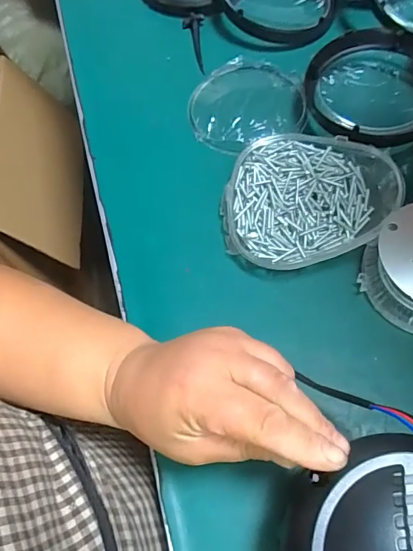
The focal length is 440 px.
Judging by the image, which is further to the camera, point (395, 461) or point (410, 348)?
point (410, 348)

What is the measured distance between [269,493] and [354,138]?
31.3cm

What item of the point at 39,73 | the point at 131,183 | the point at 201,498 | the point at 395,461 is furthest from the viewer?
the point at 39,73

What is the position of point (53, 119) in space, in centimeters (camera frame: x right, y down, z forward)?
(-34.4, -35.1, 110.9)

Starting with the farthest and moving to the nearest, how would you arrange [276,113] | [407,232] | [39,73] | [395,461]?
1. [39,73]
2. [276,113]
3. [407,232]
4. [395,461]

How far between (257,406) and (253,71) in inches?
16.00

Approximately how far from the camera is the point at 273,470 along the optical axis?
299mm

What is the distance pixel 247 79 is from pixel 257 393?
1.289 ft

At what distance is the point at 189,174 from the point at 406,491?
0.710 meters

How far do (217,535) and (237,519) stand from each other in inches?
0.69

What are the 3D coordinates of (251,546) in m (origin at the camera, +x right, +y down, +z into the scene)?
(0.032, 0.190, 0.286)

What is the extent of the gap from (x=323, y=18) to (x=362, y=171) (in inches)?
8.76

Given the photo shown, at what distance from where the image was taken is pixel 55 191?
3.890 ft

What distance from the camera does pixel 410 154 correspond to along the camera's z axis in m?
0.415

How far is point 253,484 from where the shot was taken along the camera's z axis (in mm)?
301

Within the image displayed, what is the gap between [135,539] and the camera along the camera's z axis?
291 millimetres

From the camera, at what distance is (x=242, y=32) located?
0.540 m

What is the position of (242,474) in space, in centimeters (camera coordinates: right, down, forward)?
(2.8, 14.6, 30.5)

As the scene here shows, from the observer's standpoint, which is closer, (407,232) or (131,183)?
(407,232)

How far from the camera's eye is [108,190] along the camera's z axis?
0.931 metres

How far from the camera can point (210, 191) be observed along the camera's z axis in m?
0.863

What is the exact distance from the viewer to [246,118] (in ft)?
1.465

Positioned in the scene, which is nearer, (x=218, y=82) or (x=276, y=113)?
(x=276, y=113)
